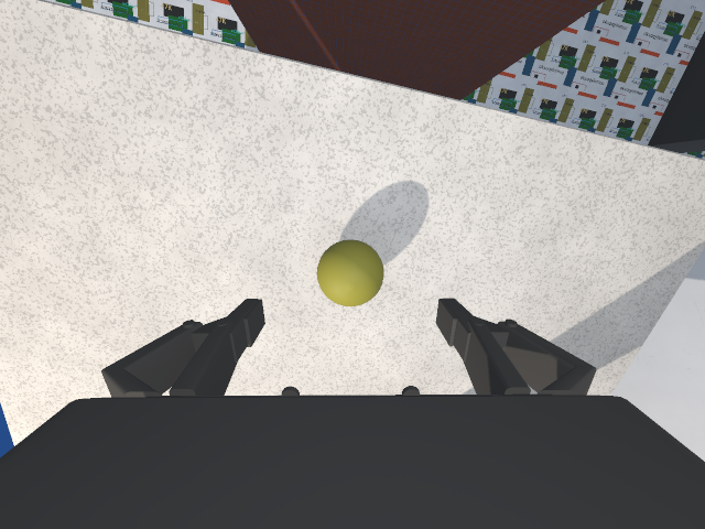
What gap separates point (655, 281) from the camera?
12.03 inches

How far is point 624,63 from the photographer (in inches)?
41.29

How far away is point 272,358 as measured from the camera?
314 millimetres

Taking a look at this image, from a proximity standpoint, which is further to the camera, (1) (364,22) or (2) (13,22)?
(1) (364,22)

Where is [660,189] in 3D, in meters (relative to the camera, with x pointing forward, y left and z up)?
(0.269, -0.337, 0.083)

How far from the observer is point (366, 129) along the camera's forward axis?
0.779 feet

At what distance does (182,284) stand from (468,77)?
107.5 centimetres

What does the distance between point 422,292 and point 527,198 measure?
15.1cm

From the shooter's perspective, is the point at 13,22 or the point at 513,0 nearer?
the point at 13,22

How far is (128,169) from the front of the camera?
238 millimetres

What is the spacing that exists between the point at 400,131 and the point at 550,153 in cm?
15.7

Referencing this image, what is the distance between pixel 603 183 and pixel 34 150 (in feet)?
1.86

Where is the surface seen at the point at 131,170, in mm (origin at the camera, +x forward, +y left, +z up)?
(239, 214, 91)

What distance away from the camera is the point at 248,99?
0.23 m

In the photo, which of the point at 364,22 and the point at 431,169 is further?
the point at 364,22

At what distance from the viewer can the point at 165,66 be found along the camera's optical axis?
0.21m

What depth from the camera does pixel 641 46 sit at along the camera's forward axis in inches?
40.67

